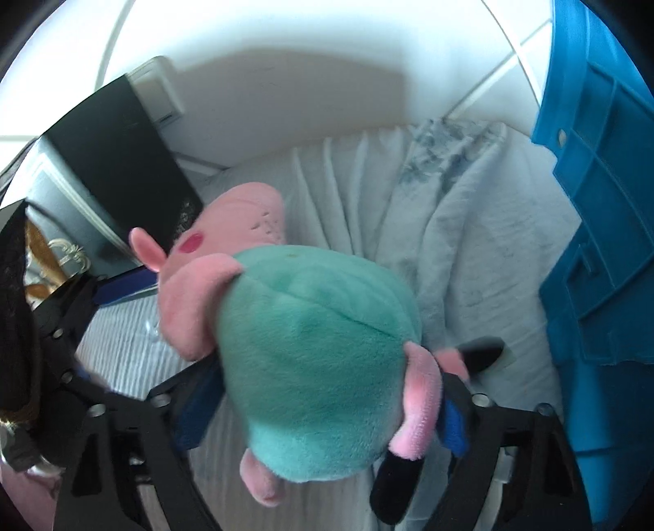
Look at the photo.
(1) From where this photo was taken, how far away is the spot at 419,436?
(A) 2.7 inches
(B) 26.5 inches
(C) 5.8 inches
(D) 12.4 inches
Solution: (A)
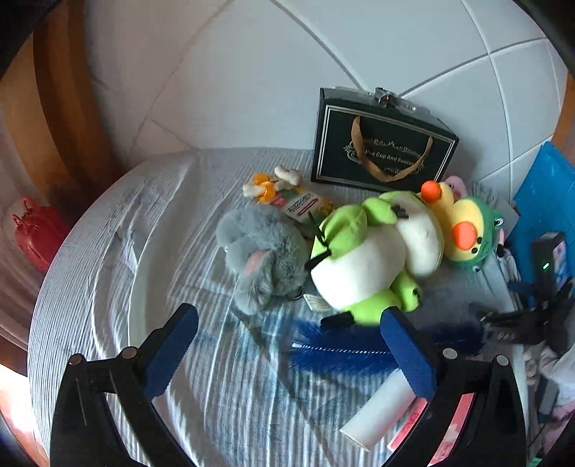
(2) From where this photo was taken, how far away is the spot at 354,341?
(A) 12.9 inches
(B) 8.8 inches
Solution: (B)
